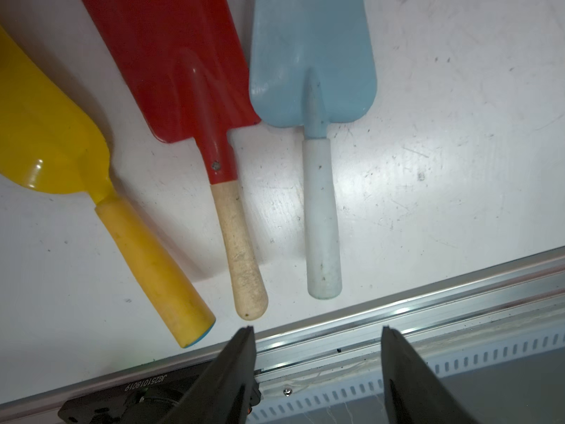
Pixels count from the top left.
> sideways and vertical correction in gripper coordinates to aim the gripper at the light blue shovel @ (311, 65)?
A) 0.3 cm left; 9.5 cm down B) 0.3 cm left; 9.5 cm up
B
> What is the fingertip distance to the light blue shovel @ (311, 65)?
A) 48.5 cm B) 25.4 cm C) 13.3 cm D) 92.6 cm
C
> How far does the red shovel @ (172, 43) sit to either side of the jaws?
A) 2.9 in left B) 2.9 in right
A
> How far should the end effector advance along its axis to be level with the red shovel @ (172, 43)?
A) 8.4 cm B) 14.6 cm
A
